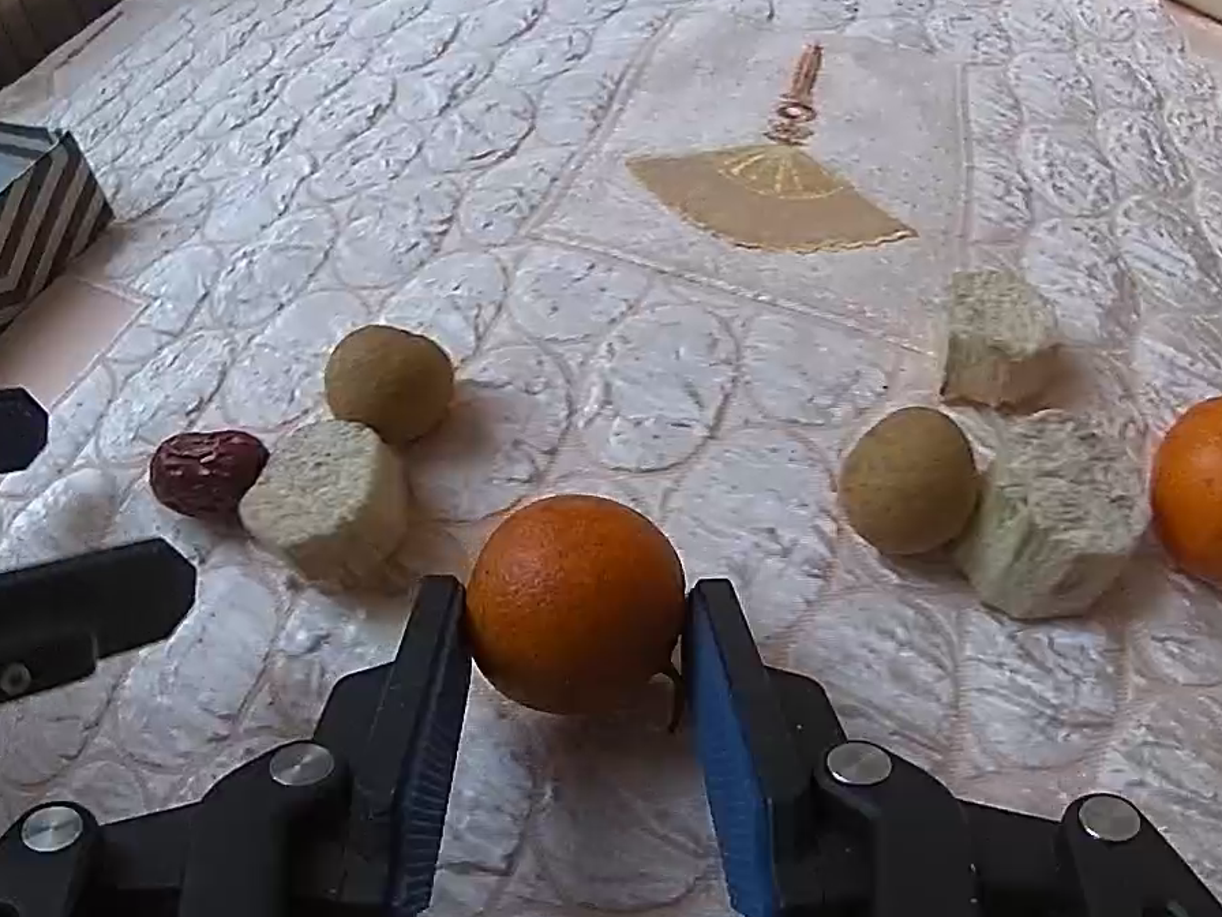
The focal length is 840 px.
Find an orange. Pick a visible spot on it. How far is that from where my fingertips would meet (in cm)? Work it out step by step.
Where the fingertips would meet: at (565, 623), depth ~ 12.9 cm
Orange: at (576, 603), depth ~ 10.7 cm
Ahead = object depth - fingertip depth = 10.7 - 12.9 = -2.2 cm
Right of the fingertips ~ 0.1 cm
Down from the fingertips ~ -0.9 cm
Total distance = sqrt(ahead**2 + right**2 + down**2) = sqrt((-2.2)**2 + 0.1**2 + (-0.9)**2) = 2.4 cm
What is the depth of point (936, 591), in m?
0.13
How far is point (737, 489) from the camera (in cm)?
15.0
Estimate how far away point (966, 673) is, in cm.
12.0
